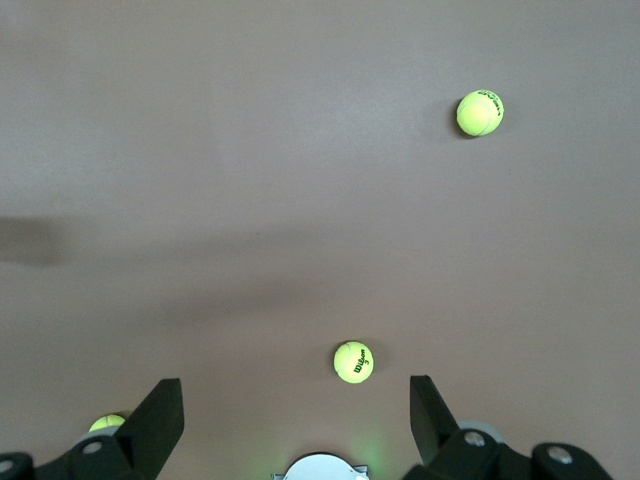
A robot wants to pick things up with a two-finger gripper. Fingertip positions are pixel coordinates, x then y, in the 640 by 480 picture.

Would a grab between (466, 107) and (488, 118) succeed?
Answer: No

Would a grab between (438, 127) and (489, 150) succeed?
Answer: No

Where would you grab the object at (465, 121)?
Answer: [[471, 86], [483, 141]]

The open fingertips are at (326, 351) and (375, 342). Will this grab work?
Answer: No

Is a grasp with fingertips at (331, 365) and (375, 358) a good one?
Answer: Yes

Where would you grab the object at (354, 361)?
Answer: [[328, 363], [377, 356]]

